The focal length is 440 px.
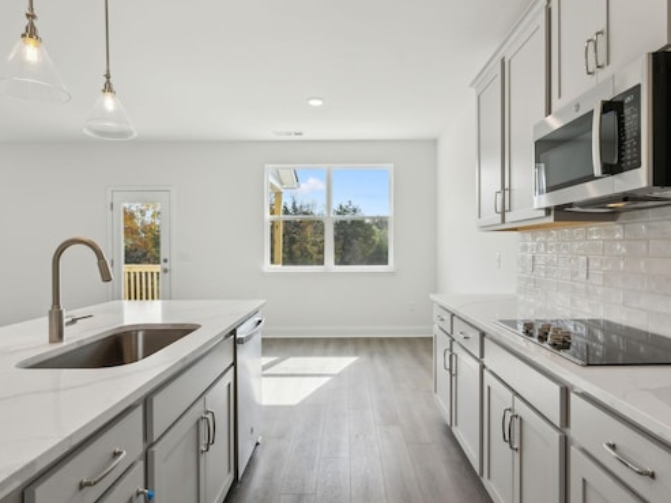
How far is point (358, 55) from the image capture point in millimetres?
3219

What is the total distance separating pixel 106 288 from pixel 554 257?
5.55 meters

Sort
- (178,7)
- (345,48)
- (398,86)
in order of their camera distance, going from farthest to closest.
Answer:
(398,86) → (345,48) → (178,7)

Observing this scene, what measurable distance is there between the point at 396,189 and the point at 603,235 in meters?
3.89

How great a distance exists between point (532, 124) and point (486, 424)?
4.66 feet

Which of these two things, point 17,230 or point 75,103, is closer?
point 75,103

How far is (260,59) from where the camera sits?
3.31 m

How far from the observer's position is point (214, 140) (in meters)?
5.82

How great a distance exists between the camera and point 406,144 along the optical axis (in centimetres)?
581

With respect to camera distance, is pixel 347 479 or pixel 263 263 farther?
pixel 263 263

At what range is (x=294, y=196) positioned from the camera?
5.96 metres

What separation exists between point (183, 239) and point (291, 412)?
3476 mm

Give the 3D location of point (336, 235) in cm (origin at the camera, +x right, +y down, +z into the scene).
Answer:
(2, -21, 596)

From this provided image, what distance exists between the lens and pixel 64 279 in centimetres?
604

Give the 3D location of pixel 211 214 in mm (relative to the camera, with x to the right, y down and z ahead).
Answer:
(-1636, -495, 5883)

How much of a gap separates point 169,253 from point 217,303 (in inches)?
142

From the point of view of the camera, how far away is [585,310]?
2.15m

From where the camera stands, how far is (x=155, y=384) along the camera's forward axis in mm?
1157

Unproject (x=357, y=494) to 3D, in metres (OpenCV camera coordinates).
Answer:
(0.11, 1.18, 2.13)

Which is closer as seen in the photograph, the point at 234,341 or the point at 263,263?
the point at 234,341

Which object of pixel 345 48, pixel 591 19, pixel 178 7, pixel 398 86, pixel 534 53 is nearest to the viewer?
pixel 591 19

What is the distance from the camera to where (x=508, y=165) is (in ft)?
7.87

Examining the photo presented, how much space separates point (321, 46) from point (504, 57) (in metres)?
1.27
